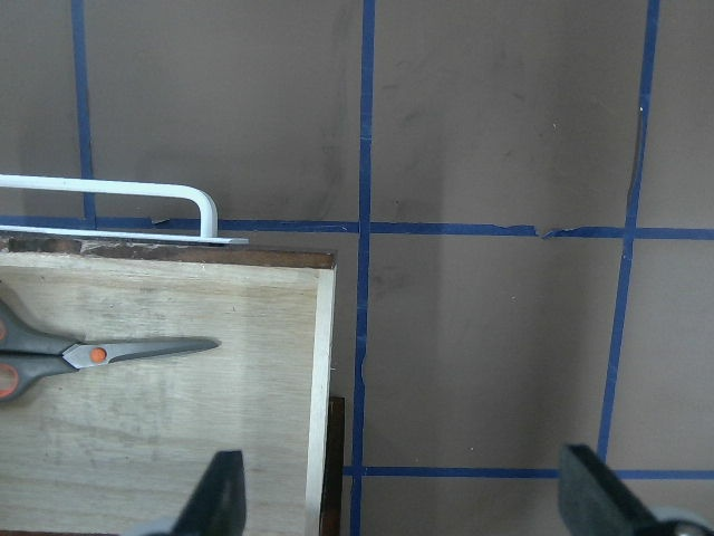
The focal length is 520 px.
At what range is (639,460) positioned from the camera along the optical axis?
20.01 inches

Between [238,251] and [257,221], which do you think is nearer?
[238,251]

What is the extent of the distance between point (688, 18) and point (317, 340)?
0.41 metres

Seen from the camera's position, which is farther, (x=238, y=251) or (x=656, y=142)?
(x=656, y=142)

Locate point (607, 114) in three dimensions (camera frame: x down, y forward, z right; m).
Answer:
(-0.131, 0.448, 0.213)

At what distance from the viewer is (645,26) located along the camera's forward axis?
43.5 centimetres

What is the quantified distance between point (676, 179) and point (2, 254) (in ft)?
1.69

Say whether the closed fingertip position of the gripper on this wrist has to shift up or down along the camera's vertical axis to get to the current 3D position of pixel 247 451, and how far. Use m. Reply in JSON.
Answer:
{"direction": "down", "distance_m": 0.071}

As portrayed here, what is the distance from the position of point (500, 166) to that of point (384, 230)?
117 mm

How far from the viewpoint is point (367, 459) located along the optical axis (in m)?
0.51

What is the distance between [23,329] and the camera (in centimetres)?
34.4

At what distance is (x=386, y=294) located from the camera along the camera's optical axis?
47.7 cm

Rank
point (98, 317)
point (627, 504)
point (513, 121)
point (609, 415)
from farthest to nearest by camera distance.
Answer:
point (609, 415) > point (513, 121) > point (98, 317) > point (627, 504)

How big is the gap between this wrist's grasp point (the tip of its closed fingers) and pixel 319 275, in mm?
153

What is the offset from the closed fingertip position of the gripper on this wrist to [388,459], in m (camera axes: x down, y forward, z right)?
(0.131, 0.348, 0.014)

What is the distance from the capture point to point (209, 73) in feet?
1.45

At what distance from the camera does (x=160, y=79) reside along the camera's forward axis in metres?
0.44

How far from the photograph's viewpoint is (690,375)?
19.38 inches

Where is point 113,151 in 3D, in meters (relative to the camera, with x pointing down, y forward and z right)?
(-0.100, 0.453, -0.220)

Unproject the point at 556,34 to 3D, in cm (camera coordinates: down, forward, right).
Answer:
(-19.5, 43.6, 16.3)

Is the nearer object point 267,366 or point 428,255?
point 267,366

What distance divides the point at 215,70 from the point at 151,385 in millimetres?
264

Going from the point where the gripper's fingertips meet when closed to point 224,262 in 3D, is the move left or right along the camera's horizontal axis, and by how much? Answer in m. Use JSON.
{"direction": "left", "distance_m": 0.087}

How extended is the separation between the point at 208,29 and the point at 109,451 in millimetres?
340

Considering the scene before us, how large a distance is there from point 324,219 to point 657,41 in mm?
324

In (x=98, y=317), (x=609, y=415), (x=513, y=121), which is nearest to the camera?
(x=98, y=317)

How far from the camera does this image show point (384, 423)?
0.50 m
